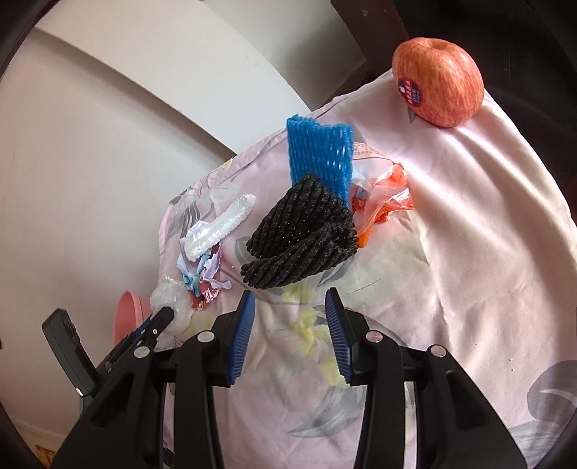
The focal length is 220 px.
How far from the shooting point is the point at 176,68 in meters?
0.371

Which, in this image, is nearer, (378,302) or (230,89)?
(378,302)

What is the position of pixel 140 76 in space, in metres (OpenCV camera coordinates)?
(-0.356, -0.385, 0.330)

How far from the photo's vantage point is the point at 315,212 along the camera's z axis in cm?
13.5

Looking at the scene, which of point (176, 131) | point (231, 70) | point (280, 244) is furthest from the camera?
point (176, 131)

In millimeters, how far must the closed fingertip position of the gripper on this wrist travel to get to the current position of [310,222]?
49

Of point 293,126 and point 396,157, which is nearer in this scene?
point 293,126

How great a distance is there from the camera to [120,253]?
0.629 meters

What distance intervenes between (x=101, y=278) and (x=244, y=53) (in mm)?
904

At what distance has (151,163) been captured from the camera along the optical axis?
0.562m

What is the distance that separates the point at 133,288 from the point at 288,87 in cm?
93.1

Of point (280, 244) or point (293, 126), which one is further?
point (280, 244)

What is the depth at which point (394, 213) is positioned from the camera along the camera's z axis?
153 millimetres

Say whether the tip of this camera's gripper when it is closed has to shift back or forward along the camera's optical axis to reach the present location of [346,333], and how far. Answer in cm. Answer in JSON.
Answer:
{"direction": "back", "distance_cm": 4.8}

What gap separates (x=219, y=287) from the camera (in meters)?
0.215

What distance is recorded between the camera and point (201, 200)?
0.308m

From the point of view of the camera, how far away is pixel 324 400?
0.129 metres

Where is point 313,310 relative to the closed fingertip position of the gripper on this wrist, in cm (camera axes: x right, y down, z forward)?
(1.7, 1.9, 3.6)

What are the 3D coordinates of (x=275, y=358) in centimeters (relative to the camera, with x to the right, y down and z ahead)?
(-1.2, 10.0, 16.6)

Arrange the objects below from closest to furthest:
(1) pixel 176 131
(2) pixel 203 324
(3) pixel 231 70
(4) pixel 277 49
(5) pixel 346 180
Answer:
1. (5) pixel 346 180
2. (2) pixel 203 324
3. (3) pixel 231 70
4. (1) pixel 176 131
5. (4) pixel 277 49

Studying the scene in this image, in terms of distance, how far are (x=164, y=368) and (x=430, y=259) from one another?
0.156m

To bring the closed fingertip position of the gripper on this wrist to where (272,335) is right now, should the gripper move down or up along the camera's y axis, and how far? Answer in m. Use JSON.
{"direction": "down", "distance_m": 0.046}

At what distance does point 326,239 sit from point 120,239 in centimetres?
78.5

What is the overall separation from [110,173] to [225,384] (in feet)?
2.360

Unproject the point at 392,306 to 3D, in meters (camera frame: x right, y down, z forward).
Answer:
(0.068, 0.045, 0.131)

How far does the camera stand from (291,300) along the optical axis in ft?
0.590

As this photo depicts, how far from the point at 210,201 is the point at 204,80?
0.389 m
